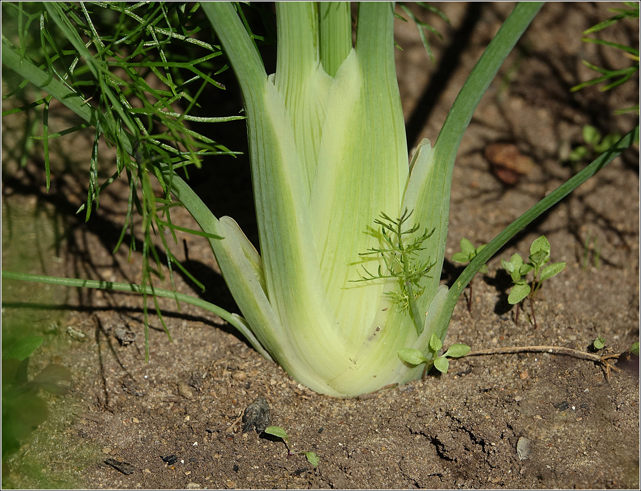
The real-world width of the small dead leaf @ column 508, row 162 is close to 0.020 meters.
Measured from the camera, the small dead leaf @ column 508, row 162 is 0.455 meters away.
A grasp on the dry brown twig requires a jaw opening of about 0.003 meters.
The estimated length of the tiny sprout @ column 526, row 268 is 0.039 meters.
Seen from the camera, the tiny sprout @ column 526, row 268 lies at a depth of 0.348 meters.
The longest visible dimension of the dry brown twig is 0.065 meters.
